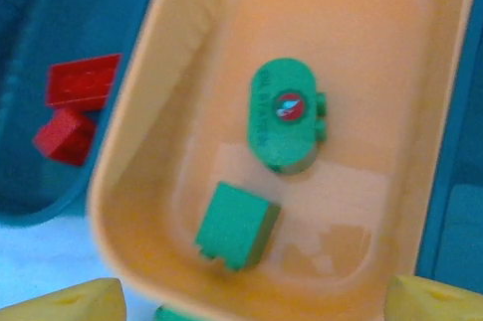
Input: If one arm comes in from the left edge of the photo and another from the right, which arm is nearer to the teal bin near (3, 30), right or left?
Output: left
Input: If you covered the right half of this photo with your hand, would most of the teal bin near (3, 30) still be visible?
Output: yes
